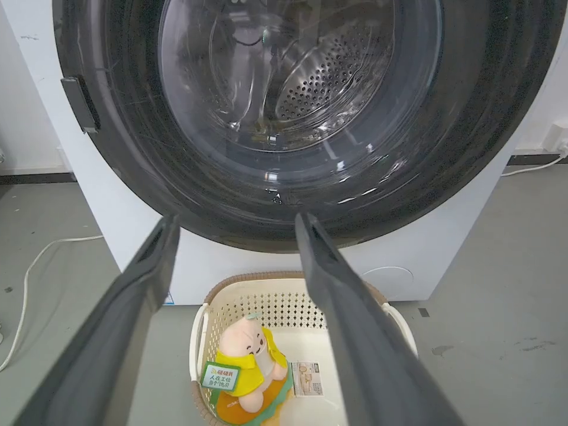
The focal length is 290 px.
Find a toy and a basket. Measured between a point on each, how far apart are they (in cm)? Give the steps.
Toy: pixel (248, 351), depth ≈ 41.4 cm
Basket: pixel (269, 293), depth ≈ 52.7 cm
Difference across the image ≈ 6.3 cm
Depth difference = 52.7 - 41.4 = 11.3 cm
Distance = √(difference across the image² + depth difference²) = √(6.3² + 11.3²) = 12.9 cm
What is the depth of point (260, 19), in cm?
31.6
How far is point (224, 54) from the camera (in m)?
0.339
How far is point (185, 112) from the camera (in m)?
0.365
